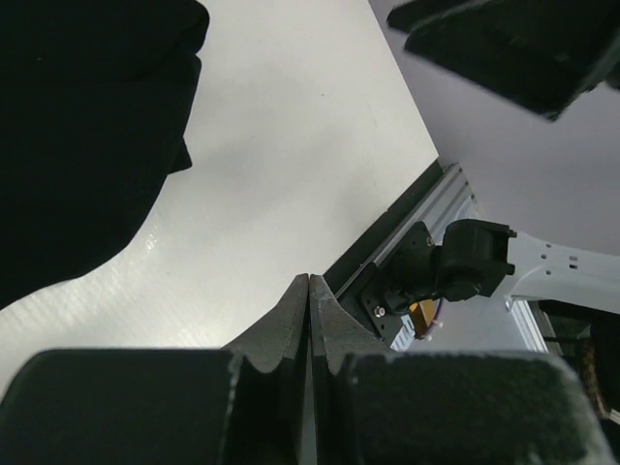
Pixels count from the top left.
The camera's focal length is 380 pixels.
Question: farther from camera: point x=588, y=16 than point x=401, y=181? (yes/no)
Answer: no

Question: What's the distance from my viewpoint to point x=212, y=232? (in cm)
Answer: ~35.6 cm

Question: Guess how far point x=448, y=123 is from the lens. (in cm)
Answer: ~70.3 cm

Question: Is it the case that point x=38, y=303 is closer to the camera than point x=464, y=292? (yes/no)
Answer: yes

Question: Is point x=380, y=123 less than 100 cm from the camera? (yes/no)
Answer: yes

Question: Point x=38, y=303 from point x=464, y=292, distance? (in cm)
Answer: ~40.4 cm

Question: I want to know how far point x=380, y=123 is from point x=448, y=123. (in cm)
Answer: ~19.7 cm

